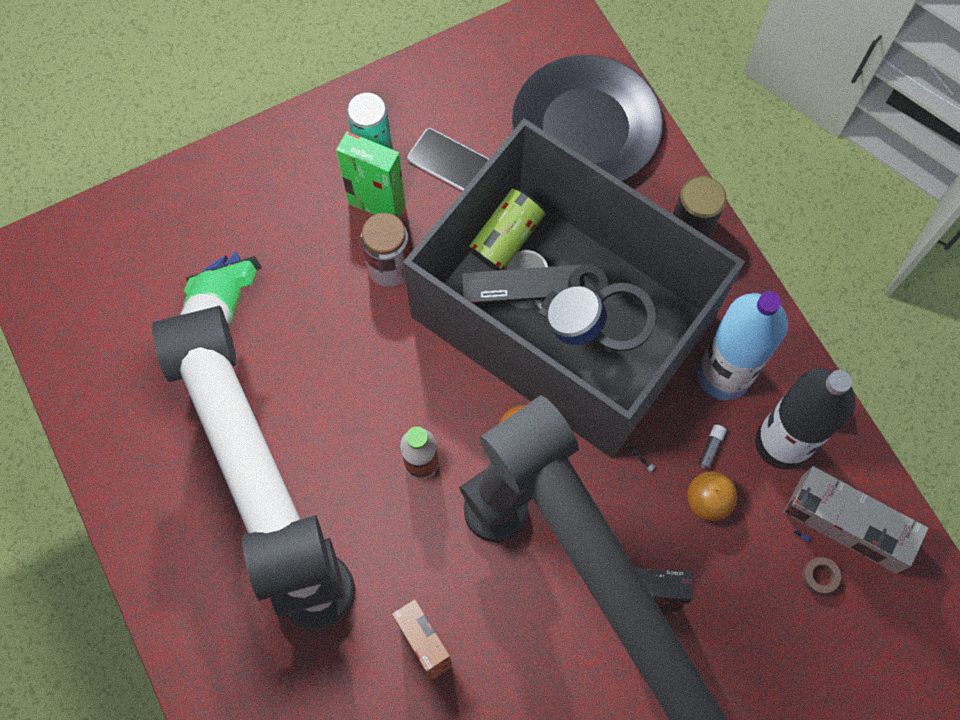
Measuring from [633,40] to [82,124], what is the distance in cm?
147.5

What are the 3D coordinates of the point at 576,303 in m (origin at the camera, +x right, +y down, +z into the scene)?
(0.142, -0.083, 1.730)

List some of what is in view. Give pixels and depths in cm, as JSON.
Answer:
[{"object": "bottle", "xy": [419, 453], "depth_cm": 172.1}, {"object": "can", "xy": [369, 118], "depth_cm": 191.1}]

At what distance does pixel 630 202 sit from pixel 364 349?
48.7cm

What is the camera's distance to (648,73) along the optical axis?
10.280ft

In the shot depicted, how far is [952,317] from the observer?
290.6 cm

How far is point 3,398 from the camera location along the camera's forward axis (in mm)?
2830

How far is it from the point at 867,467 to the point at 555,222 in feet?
2.099

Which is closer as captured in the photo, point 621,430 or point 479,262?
point 621,430

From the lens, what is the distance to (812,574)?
1773mm

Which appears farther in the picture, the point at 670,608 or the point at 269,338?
the point at 269,338

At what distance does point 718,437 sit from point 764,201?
4.362 ft

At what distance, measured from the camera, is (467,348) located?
1867 millimetres

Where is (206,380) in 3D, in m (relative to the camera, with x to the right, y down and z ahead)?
(-0.367, 0.027, 1.579)

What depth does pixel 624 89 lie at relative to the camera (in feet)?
6.753

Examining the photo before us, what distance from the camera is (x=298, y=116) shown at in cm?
205.1

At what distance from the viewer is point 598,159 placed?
2.021m
